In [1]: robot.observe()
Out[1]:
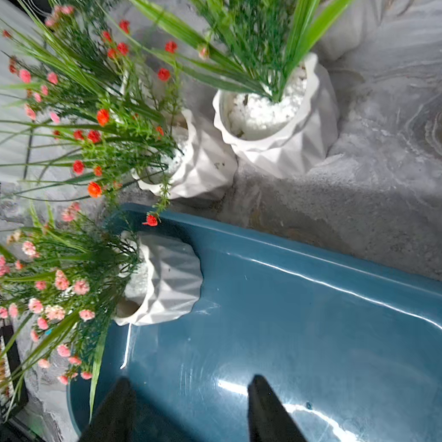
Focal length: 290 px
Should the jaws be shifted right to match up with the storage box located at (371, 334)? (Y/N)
Y.

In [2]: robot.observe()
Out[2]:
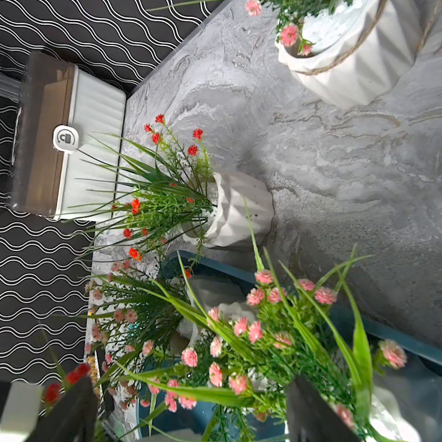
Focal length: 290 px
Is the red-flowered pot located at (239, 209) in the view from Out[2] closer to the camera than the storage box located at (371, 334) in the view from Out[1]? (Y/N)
N.

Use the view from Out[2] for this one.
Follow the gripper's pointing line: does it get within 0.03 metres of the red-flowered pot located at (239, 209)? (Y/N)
N.

